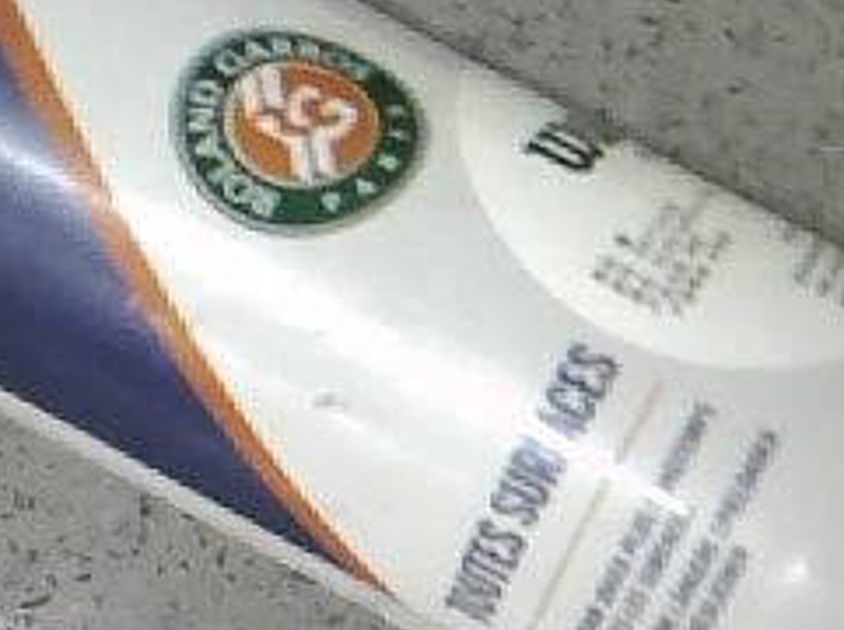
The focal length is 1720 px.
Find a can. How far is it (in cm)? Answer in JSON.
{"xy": [660, 456], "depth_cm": 19.8}
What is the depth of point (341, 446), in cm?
20.4
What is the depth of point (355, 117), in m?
0.207
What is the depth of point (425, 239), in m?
0.202
